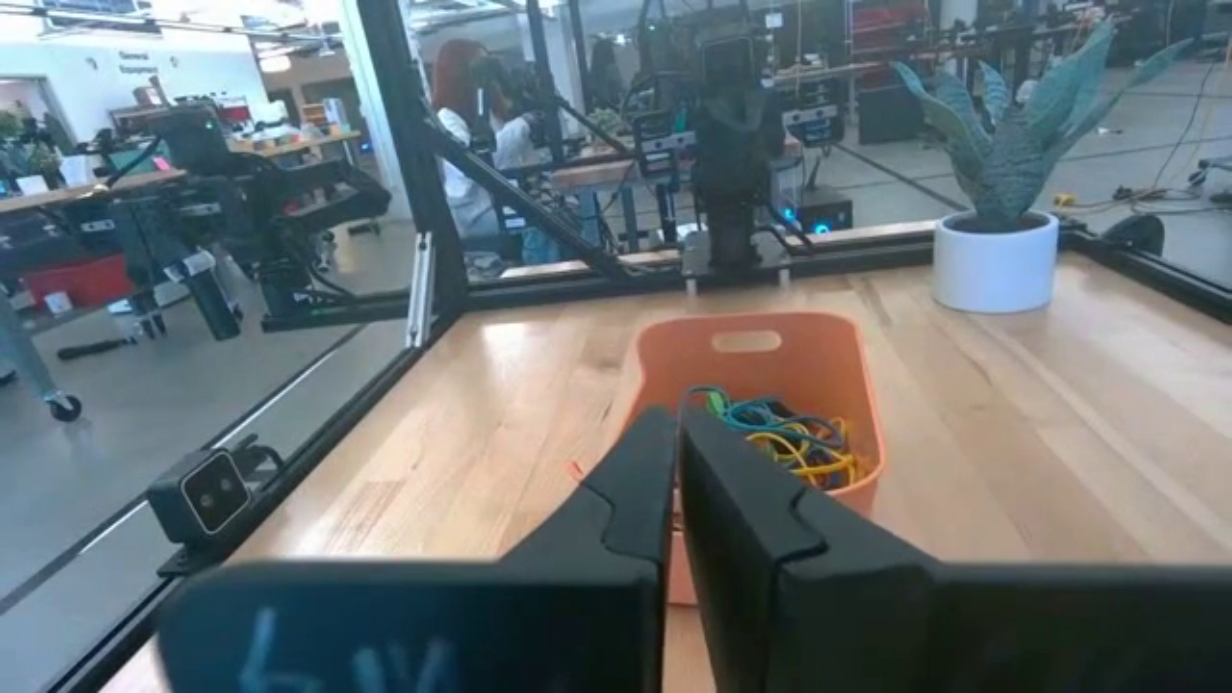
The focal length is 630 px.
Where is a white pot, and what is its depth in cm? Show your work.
Location: (994, 268)
Edge pixels: (996, 233), (996, 312)
Size in pixels = 312 - 233 = 79 px
True size ≈ 7.3 cm
Distance = focal length · true size / size in pixels = 630 · 7.3 / 79 = 58.2 cm
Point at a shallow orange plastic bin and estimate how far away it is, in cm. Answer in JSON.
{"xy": [767, 355], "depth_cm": 43.6}
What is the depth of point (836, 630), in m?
0.05
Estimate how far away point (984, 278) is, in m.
0.56
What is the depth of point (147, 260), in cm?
65.3
